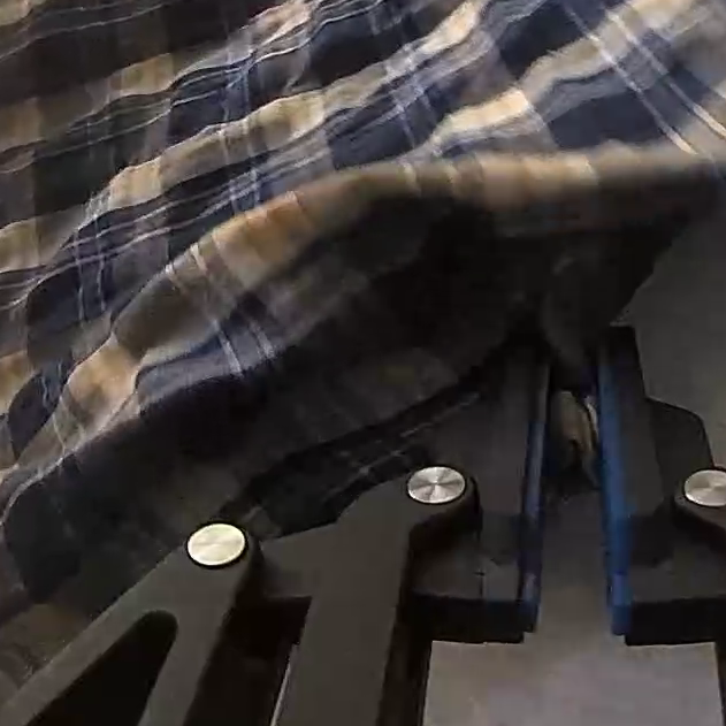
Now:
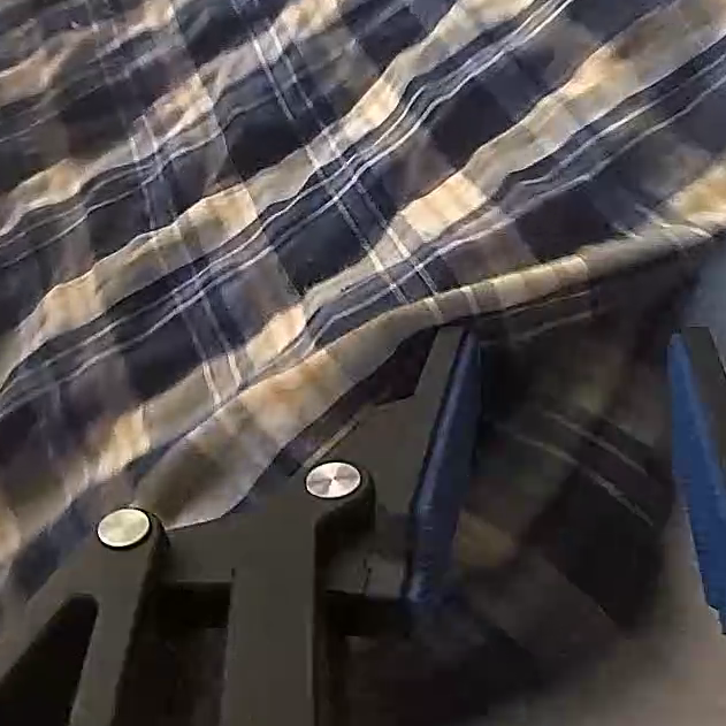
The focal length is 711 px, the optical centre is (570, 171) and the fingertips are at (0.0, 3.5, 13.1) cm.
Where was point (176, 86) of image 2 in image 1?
[281, 2]
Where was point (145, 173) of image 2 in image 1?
[233, 75]
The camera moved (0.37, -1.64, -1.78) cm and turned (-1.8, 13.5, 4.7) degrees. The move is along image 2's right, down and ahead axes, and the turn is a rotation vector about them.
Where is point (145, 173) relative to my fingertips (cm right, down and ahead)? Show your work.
In image 1: (233, 75)
Lens distortion: too large to triangulate
Depth by eye ≈ 16.2 cm
Right of the camera ≈ -11.1 cm
Down from the camera ≈ 0.0 cm
From the fingertips = (right, down, depth) - fingertips = (-11.1, 0.0, 16.2) - (0.0, 3.5, 13.1) = (-11.1, -3.5, 3.1) cm
Between the fingers? no
